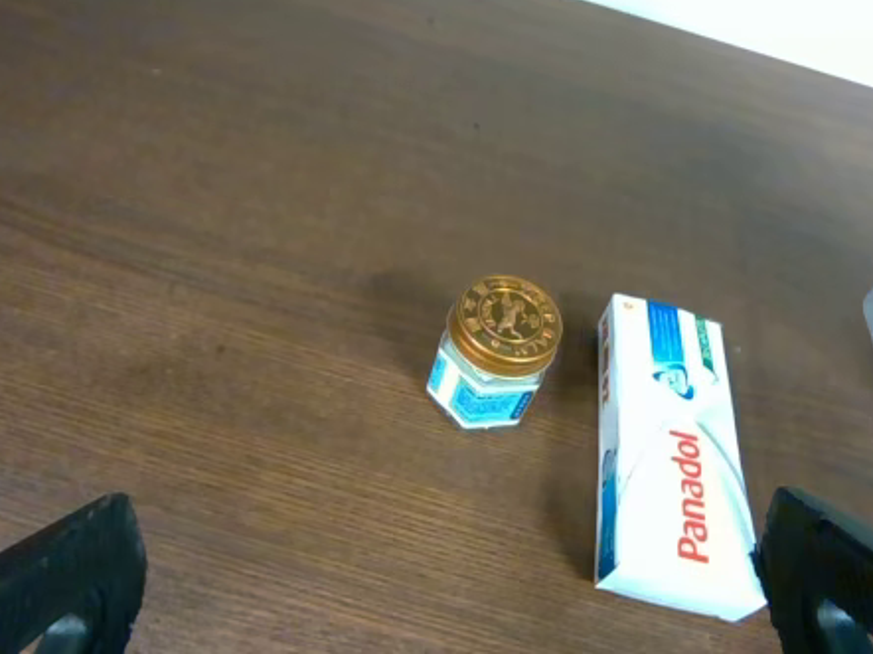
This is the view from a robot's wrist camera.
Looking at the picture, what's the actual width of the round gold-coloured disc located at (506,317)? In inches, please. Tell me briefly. Close to 1.5 inches.
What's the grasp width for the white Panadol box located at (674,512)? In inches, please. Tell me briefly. About 2.0 inches across.
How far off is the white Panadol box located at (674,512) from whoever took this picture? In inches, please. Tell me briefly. Roughly 8.5 inches.
